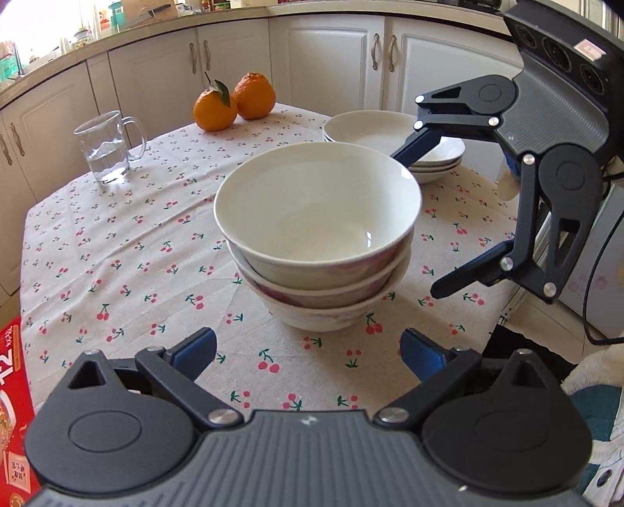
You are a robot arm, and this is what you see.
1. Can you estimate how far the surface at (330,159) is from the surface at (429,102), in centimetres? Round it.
9 centimetres
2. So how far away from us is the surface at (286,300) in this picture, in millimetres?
147 millimetres
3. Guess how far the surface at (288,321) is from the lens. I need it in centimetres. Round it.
17 centimetres
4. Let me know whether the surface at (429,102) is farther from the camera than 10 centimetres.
yes
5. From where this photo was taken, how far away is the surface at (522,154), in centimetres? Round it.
13 centimetres
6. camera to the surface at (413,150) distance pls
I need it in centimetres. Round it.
20 centimetres
